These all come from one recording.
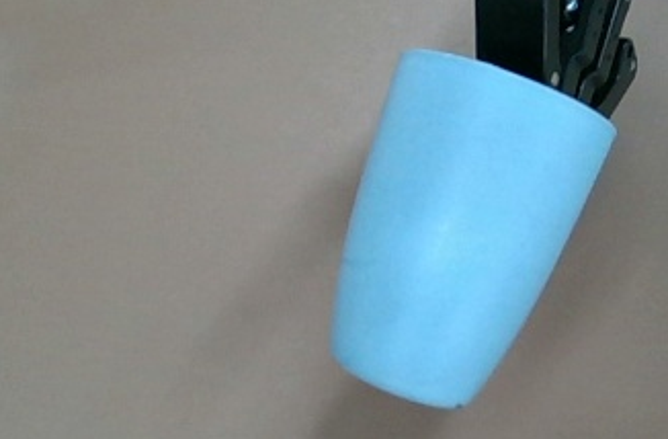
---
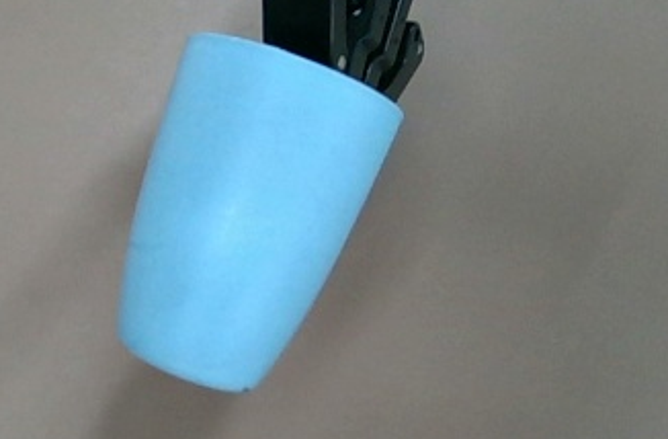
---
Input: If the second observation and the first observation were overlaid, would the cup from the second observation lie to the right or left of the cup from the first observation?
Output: left
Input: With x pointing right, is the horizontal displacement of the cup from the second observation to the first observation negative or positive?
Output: positive
